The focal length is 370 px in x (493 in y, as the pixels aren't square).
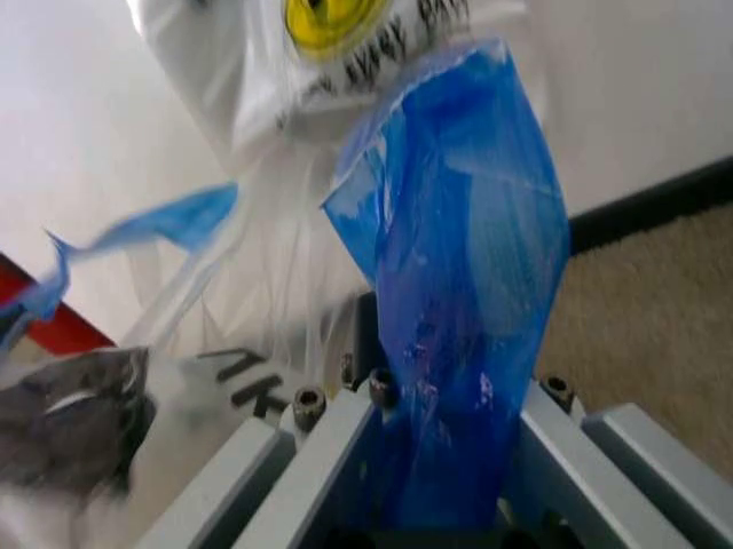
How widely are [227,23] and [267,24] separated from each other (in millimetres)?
38

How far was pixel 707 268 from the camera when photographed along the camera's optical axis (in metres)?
0.417

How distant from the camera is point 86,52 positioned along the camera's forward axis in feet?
1.474

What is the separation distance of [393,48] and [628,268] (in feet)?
1.175

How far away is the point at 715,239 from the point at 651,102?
0.495 feet

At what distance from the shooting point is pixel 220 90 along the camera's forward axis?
0.384m

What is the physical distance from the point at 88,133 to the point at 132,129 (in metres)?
0.071

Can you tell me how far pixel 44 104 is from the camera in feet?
1.646

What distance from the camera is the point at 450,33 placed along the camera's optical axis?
1.121 ft

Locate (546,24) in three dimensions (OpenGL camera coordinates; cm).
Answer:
(18.0, 18.6, -36.5)

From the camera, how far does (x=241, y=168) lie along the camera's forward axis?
42.9cm

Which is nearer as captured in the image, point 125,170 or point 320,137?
point 320,137

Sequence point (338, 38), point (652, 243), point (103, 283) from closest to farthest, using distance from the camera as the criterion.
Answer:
point (338, 38) < point (652, 243) < point (103, 283)

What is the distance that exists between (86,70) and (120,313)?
1.414 ft

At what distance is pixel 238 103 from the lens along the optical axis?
1.295ft

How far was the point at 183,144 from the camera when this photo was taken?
50.6 centimetres

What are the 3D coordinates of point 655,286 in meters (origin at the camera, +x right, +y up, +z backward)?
(0.345, -0.010, -0.437)

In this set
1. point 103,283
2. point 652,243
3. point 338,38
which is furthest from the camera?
point 103,283

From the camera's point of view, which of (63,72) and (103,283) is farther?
(103,283)

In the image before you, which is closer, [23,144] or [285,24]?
[285,24]

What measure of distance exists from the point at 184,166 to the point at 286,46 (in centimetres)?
24.6

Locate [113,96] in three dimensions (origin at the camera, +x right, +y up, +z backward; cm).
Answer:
(-32.7, 17.5, -48.0)

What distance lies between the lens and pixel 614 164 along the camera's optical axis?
43.8 centimetres
